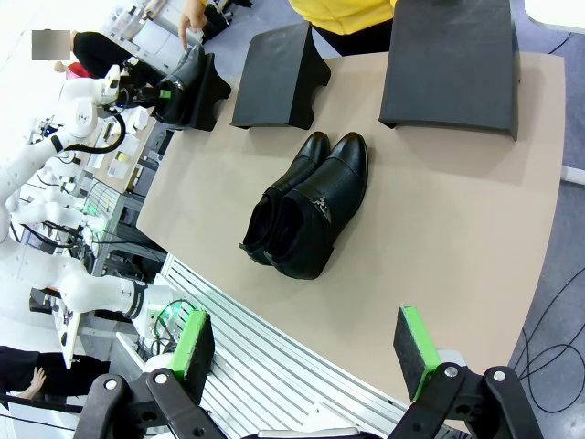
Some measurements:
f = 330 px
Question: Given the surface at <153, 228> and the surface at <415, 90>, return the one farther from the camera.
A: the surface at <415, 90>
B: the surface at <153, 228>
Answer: B: the surface at <153, 228>

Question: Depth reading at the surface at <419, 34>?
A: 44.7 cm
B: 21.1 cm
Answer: A: 44.7 cm

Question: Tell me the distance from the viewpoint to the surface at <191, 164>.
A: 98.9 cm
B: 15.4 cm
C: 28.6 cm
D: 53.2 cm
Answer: A: 98.9 cm

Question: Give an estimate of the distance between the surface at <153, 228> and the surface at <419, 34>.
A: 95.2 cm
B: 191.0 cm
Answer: A: 95.2 cm

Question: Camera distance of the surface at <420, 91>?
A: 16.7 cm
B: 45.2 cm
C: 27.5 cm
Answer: B: 45.2 cm

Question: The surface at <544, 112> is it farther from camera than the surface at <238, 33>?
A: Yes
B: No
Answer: B: No

